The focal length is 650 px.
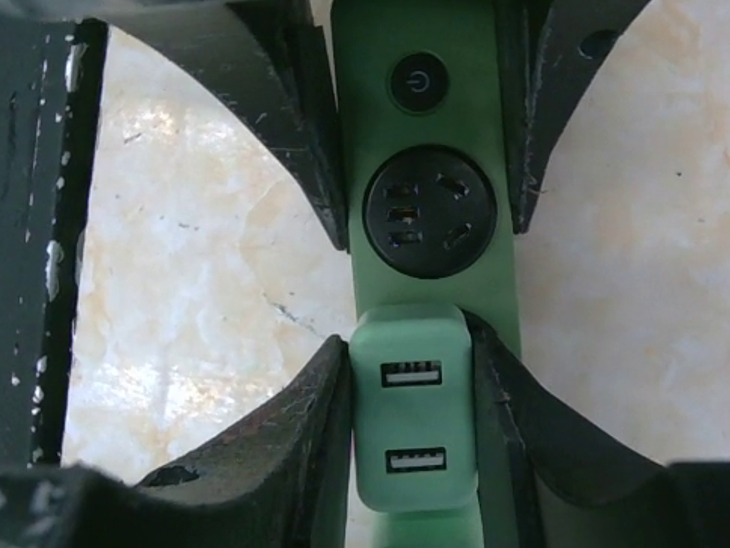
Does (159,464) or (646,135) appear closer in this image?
(646,135)

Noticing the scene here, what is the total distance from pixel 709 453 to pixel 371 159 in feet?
0.481

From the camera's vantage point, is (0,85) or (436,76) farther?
(0,85)

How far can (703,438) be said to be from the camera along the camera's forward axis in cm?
20.5

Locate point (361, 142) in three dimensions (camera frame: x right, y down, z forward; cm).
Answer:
(-0.1, -3.6, 17.7)

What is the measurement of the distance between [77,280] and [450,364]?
5.51 inches

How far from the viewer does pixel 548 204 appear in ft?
0.669

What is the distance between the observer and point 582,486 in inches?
2.47

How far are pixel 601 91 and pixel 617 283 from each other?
0.062m

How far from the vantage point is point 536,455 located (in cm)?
7.7

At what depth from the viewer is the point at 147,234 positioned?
21.6 centimetres

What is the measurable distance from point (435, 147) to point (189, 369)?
0.108 m

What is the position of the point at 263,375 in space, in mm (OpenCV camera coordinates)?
(-32, 32, 216)

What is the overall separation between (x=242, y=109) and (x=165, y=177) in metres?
0.085

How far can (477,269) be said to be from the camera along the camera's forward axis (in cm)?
17.8

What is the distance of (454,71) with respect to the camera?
173 millimetres

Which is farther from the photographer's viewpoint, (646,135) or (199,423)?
(199,423)

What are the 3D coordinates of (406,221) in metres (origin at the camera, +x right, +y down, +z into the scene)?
(0.012, -0.014, 0.176)

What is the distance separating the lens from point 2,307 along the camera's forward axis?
220 millimetres

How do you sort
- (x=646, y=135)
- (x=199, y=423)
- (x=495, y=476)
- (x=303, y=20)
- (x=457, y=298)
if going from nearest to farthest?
(x=495, y=476), (x=303, y=20), (x=457, y=298), (x=646, y=135), (x=199, y=423)

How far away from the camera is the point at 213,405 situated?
0.717 ft

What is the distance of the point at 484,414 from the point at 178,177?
0.462 ft

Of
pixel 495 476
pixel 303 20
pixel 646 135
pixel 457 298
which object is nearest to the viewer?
pixel 495 476
